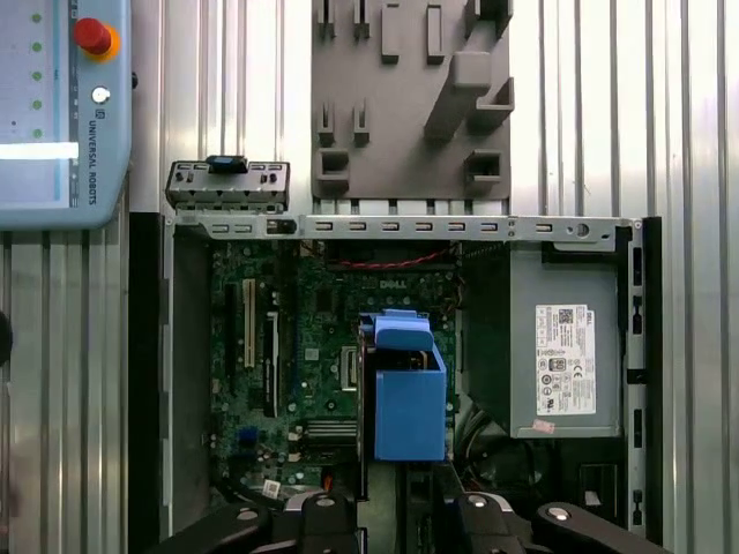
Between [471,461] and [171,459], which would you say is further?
[471,461]

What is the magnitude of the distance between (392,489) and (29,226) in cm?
46.4

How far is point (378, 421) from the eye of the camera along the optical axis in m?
0.126

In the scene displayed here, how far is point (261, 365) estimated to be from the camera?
1.486 ft

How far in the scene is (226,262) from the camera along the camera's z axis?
0.452m

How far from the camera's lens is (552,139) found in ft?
1.591

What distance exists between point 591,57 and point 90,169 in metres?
0.525

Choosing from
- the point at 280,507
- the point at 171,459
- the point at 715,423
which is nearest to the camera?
the point at 171,459

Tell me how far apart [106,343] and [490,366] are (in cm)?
38.1

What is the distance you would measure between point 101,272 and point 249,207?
226 mm

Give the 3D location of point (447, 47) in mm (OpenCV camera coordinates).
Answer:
(81, -245, 473)

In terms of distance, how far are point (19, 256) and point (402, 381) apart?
0.504 m

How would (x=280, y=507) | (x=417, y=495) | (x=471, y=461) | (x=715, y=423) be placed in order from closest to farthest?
1. (x=417, y=495)
2. (x=280, y=507)
3. (x=471, y=461)
4. (x=715, y=423)

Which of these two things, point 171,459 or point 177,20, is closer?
point 171,459

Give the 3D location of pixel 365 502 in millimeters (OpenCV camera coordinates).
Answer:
(-1, 65, 135)

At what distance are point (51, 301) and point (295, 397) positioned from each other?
27.1cm

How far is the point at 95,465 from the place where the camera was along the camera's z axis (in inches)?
18.31

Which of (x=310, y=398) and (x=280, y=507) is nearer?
(x=280, y=507)

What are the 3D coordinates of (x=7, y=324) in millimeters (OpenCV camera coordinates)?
(-370, 43, 462)

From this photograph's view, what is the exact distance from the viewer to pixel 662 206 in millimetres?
487

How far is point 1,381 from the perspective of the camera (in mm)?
463

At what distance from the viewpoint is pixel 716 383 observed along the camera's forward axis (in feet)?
1.597

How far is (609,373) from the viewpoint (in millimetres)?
320
